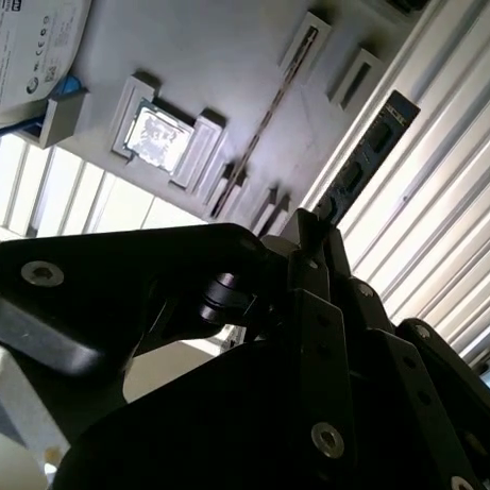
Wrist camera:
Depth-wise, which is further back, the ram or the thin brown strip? The thin brown strip.
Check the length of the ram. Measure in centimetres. ~5 centimeters.
